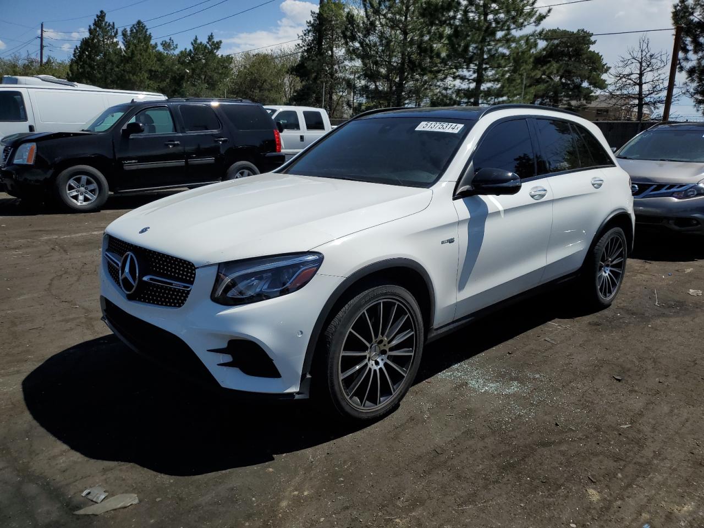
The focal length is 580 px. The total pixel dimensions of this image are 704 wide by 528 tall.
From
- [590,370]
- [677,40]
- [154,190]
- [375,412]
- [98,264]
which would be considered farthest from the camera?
[677,40]

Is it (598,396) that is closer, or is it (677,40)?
(598,396)

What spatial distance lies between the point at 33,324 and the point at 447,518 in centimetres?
364

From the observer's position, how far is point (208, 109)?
35.3ft

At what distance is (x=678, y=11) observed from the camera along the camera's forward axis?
1319 inches

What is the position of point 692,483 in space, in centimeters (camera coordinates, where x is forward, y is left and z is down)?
(282, -164, 106)

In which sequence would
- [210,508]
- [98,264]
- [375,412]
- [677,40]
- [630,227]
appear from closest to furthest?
[210,508] → [375,412] → [630,227] → [98,264] → [677,40]

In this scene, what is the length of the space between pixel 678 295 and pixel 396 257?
13.9 feet

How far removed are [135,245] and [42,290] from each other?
3.00 meters

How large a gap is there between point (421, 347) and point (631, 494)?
128 cm

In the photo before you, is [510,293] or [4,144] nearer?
[510,293]

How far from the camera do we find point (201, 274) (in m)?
2.75

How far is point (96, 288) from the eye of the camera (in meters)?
5.57

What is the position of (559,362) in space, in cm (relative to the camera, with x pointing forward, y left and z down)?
(422, -150, 71)

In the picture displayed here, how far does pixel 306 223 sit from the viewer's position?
9.79 feet

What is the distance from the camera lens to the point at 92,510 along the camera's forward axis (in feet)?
8.28

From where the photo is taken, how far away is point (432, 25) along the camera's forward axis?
28.8 meters

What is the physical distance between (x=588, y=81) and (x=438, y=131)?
48.3 metres

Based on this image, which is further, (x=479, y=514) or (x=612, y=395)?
(x=612, y=395)

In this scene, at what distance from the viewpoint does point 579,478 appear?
2844mm

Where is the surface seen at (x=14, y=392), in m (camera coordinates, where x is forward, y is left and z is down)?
(3.49, 2.02, 0.77)

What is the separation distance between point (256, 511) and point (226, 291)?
3.22 feet

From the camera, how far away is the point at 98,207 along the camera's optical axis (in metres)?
9.90
